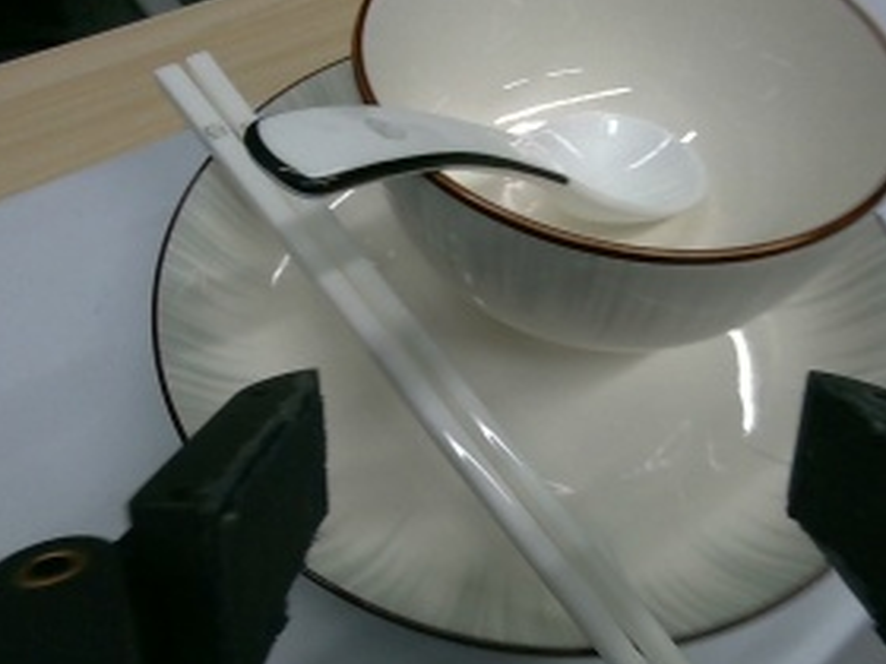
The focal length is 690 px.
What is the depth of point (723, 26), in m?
0.17
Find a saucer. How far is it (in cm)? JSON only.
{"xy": [656, 431], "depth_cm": 16.9}
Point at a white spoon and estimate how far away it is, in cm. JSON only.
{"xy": [624, 172], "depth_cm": 17.8}
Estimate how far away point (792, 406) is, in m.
0.17
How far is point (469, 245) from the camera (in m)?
0.12
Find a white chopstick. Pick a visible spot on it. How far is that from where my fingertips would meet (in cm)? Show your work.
Where the fingertips would meet: pixel (562, 409), depth ≈ 11.2 cm
White chopstick: pixel (631, 643), depth ≈ 11.8 cm
Forward = object depth - fingertip depth = 11.8 - 11.2 = 0.6 cm
Right of the fingertips ≈ 1.2 cm
Down from the fingertips ≈ 4.1 cm
Total distance = sqrt(forward^2 + right^2 + down^2) = sqrt(0.6^2 + 1.2^2 + 4.1^2) = 4.3 cm
